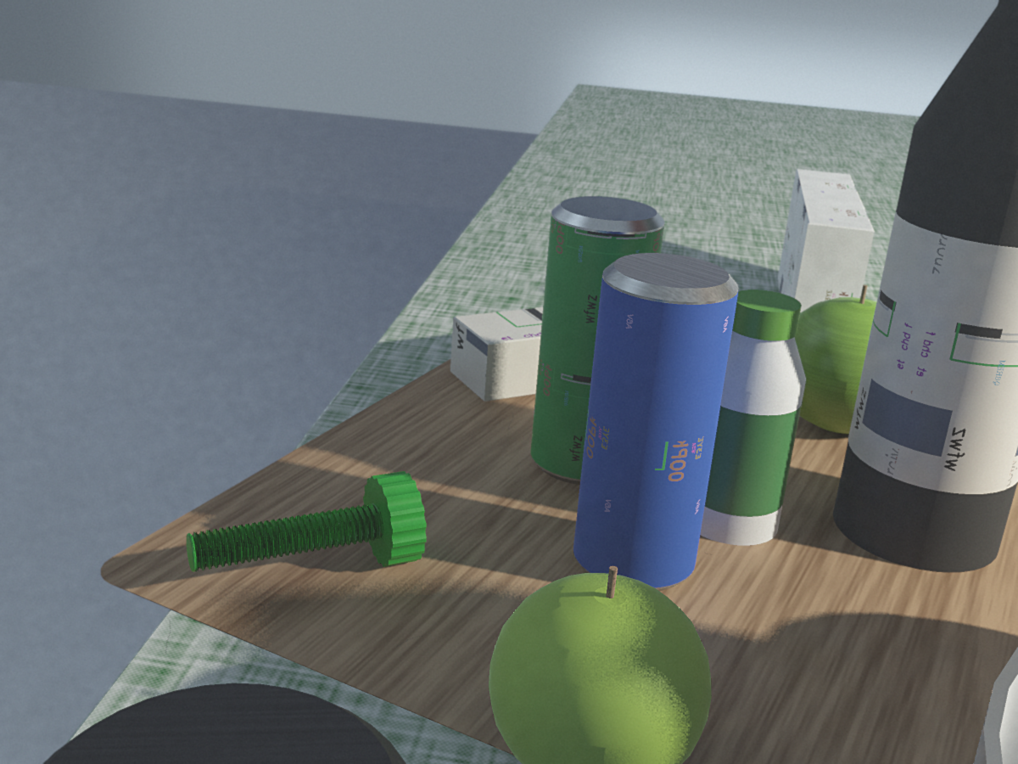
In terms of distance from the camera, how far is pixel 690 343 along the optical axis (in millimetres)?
423

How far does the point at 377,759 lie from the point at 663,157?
1178mm

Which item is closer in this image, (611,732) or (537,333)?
(611,732)

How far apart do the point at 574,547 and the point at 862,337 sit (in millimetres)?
214

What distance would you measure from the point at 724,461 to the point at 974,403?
10.6 cm

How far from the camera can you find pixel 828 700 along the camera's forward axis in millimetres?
413

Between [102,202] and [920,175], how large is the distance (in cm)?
330.0

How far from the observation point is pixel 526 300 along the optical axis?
809 millimetres

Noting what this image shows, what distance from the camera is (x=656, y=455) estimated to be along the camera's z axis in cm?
44.0

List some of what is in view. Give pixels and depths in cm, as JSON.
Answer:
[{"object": "bolt", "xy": [373, 522], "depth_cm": 46.3}, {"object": "bottle", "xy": [755, 421], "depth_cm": 48.7}]

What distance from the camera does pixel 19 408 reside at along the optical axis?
81.62 inches

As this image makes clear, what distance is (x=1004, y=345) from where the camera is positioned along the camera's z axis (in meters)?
0.460

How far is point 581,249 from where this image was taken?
50.7 cm

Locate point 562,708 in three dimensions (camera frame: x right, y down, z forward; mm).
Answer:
(16, 96, 329)

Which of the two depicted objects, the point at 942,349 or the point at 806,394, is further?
the point at 806,394

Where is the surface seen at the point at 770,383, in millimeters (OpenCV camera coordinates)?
(112, 1, 482)

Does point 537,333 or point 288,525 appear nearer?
point 288,525

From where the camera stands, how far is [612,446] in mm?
446
